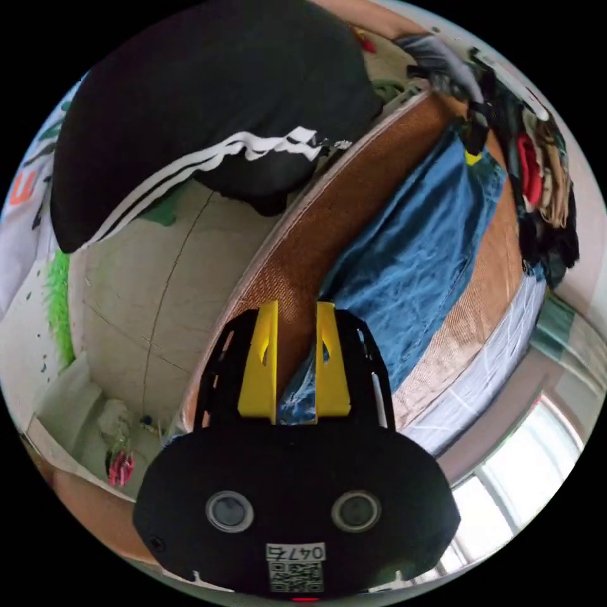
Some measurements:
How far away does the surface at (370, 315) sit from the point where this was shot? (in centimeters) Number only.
26.5
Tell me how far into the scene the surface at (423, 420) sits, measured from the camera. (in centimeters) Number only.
61.6
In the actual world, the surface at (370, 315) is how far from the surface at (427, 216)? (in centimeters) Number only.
17.9
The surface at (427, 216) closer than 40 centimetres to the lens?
Yes.
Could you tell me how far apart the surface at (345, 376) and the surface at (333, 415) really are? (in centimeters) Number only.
1.8
